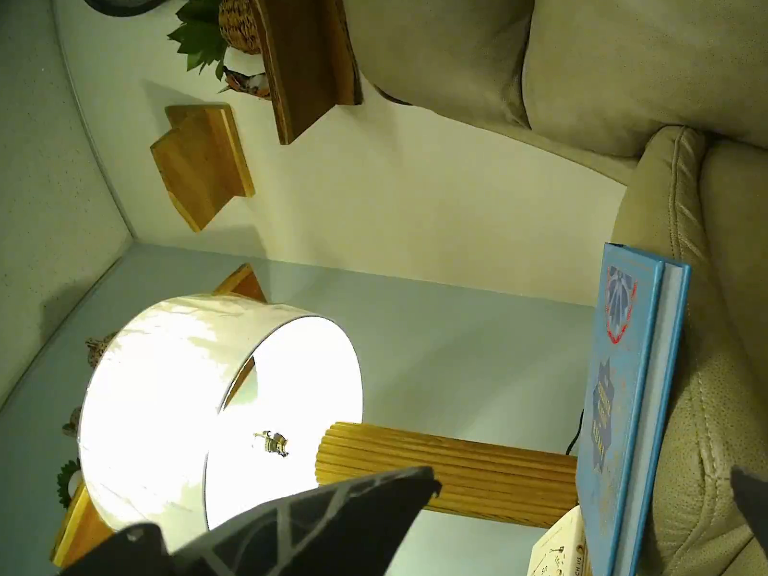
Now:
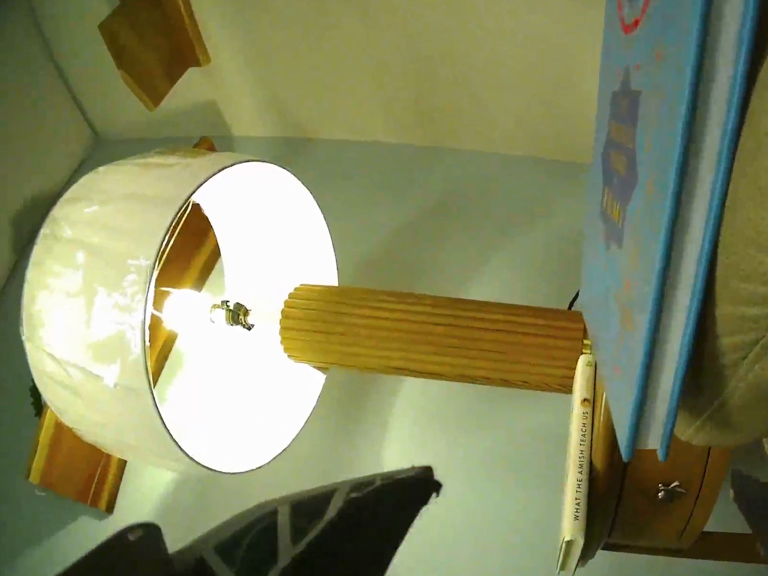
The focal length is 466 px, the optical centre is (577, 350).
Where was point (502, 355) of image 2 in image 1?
[508, 495]
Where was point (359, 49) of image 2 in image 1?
[394, 202]
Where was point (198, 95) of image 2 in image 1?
[240, 221]
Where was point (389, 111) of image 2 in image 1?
[415, 254]
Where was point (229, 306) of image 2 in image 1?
[270, 435]
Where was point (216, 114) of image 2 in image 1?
[254, 238]
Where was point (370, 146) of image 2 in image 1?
[396, 283]
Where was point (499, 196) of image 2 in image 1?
[509, 334]
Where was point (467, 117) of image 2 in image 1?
[484, 265]
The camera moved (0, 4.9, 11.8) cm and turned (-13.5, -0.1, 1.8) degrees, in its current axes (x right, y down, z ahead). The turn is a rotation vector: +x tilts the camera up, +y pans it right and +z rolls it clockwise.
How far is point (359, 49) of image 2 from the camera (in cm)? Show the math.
Same point in image 1: (394, 202)
Lens distortion: too large to triangulate
Depth: about 109.3 cm
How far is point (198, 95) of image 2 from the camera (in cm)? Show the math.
Same point in image 1: (240, 221)
Lens distortion: too large to triangulate
Depth: about 120.7 cm
